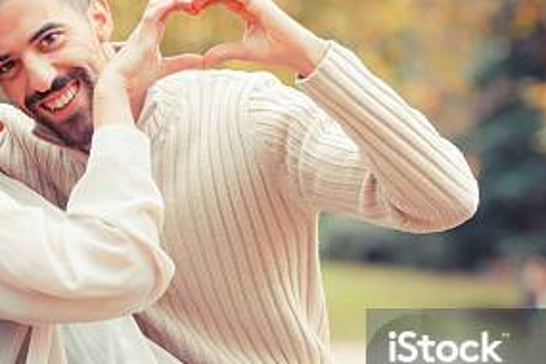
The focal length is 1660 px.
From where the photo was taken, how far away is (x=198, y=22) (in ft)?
42.7

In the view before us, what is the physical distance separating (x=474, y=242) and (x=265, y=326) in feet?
106

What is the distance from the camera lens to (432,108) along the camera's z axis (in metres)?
24.7

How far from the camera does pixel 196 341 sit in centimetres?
320

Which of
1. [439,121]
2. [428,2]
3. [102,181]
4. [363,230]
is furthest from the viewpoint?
[363,230]

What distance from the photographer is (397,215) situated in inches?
115

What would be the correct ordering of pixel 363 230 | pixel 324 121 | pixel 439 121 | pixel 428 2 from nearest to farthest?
pixel 324 121
pixel 428 2
pixel 439 121
pixel 363 230

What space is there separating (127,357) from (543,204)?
30.9 m

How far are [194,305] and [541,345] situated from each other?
67 centimetres

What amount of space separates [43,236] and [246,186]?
726mm

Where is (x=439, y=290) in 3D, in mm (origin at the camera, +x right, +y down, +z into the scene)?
(3548, 2304, 35223)

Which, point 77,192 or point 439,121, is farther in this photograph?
point 439,121

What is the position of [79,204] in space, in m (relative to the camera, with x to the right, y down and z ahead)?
(-0.31, 0.03, 2.62)

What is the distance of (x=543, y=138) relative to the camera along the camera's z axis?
29.7 meters

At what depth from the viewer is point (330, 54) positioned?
110 inches

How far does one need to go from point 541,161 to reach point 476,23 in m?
14.1

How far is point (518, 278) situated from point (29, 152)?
3204cm

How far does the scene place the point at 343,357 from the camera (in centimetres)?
2216

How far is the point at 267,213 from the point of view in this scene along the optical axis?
127 inches

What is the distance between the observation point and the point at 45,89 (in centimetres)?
312

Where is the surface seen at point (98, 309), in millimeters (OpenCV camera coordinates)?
(-272, 199, 2581)

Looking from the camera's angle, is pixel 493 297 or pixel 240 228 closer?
pixel 240 228
